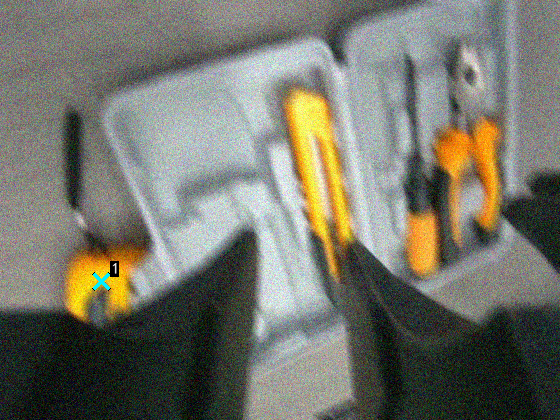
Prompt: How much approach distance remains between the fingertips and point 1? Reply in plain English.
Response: 2.8 cm forward.

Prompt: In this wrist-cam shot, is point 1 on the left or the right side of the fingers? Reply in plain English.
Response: Left, no doubt.

